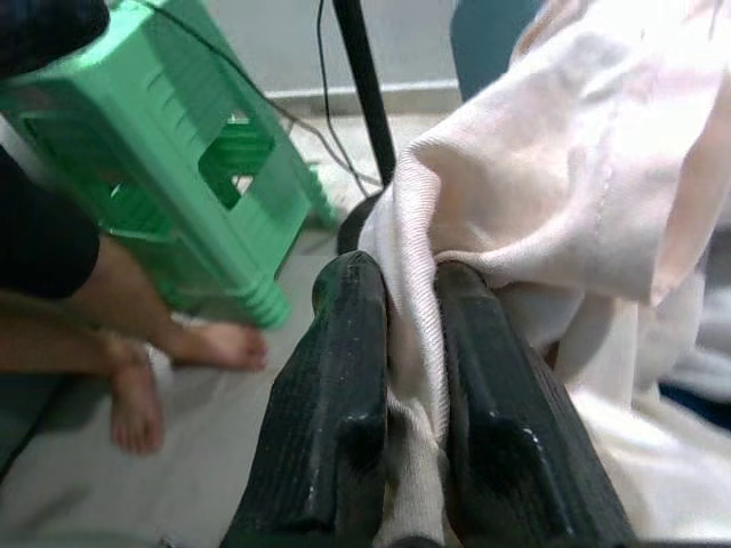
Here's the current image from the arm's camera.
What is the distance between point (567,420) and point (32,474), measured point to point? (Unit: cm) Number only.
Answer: 117
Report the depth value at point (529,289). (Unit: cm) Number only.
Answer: 9
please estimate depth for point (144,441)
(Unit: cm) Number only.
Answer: 87
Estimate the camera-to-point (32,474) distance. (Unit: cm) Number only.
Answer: 91
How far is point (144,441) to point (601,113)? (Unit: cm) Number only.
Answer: 98
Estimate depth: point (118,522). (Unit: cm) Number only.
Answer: 83
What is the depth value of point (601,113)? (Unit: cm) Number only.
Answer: 9
